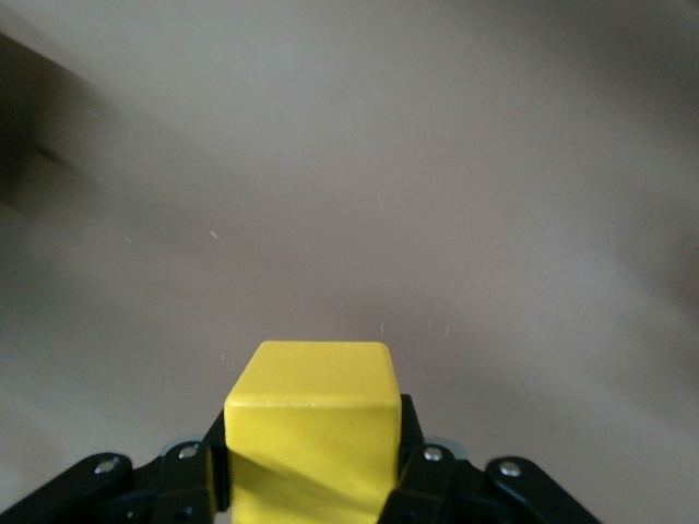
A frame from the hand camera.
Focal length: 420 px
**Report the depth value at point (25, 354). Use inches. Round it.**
~21 in

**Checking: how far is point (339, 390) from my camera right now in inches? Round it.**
~5 in

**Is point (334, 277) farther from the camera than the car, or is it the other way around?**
no car in view

